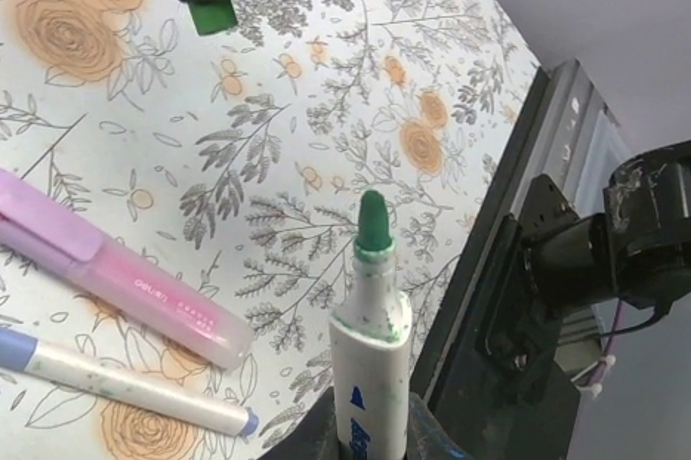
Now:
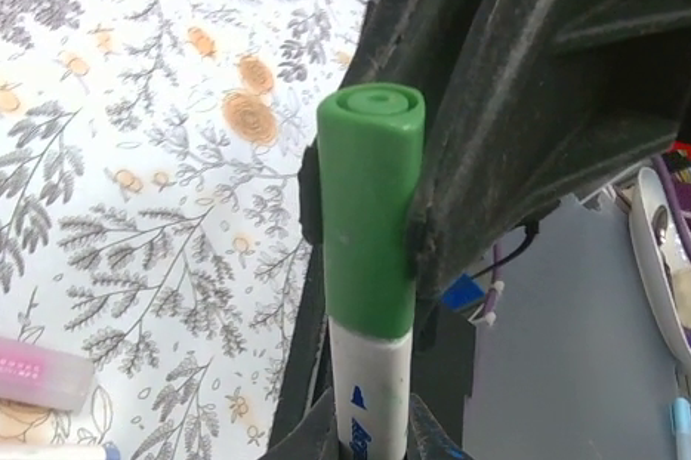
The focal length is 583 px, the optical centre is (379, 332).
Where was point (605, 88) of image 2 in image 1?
moved
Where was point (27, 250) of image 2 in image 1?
[220, 217]
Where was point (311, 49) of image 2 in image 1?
[483, 98]
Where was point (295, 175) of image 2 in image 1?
[449, 208]
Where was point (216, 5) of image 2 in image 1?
[413, 41]
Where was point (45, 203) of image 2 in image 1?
[242, 179]
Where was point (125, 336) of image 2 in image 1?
[281, 315]
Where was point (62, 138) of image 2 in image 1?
[268, 127]
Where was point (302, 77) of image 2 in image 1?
[471, 121]
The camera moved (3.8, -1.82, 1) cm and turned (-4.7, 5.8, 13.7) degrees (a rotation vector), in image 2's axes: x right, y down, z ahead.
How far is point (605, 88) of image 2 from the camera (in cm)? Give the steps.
Match in image 1: it moved, so can't triangulate
Depth by eye ≈ 10.7 cm
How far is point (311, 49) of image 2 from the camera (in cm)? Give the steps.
Match in image 1: (483, 98)
Lens distortion: small
Without the rotation = (483, 98) rotated by (4.7, -5.8, -13.7) degrees = (361, 31)
Shift in x = 361 - 311 = 50 px
Pixels from centre = 361 - 379 = -18 px
Depth = (focal length * move right - pixels from centre * move ahead) / shift = (583 * 3.8 - (-18) * 1) / 50 = (2215.4 - (-18)) / 50 = 2233.4 / 50 = 44.7 cm
